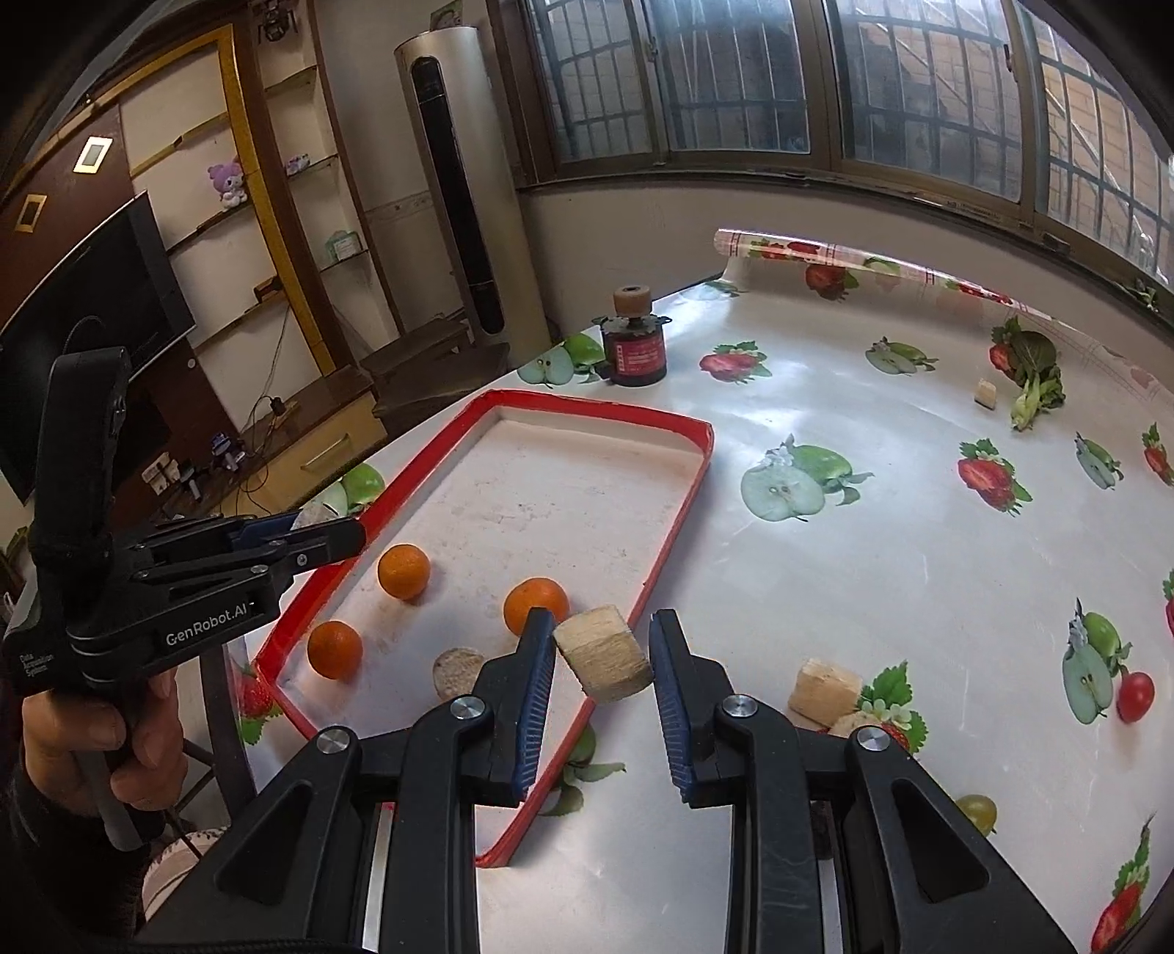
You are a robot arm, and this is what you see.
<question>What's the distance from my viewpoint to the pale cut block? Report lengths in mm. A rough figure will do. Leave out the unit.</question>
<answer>105</answer>
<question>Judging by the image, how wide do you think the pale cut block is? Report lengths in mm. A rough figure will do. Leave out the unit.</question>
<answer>18</answer>
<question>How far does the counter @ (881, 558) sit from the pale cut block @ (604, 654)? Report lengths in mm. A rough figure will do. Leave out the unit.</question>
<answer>218</answer>
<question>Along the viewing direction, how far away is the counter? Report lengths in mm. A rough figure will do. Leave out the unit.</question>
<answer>238</answer>
